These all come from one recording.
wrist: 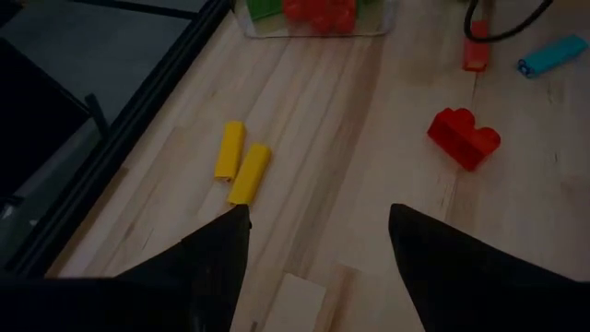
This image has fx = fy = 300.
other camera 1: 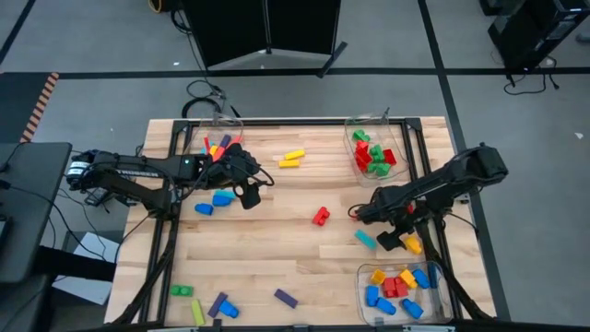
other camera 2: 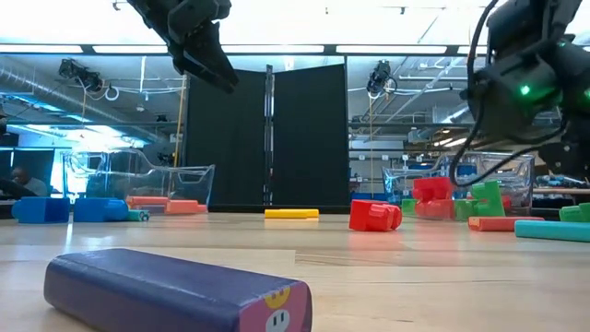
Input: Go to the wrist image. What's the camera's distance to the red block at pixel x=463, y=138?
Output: Roughly 11.6 inches.
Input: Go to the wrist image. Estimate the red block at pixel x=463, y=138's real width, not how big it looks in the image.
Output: Roughly 1.6 inches.
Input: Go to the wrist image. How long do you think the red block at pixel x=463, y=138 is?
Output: Roughly 2.5 inches.
